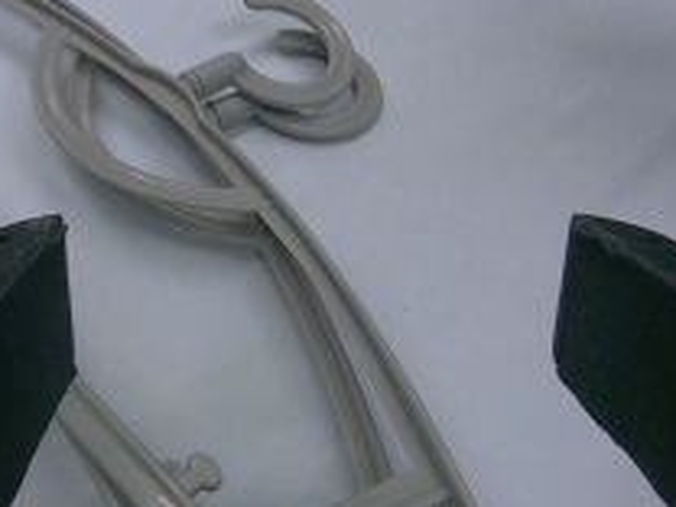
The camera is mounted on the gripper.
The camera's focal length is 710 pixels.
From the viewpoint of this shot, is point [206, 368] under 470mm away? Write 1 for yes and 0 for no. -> 1
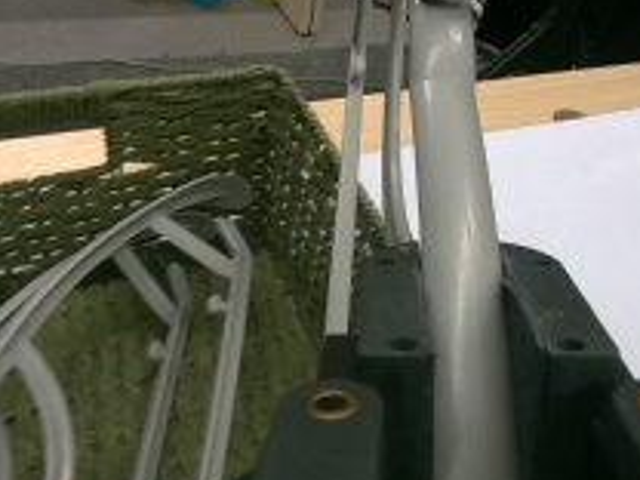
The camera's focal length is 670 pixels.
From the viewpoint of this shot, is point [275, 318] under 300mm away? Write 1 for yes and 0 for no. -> 0
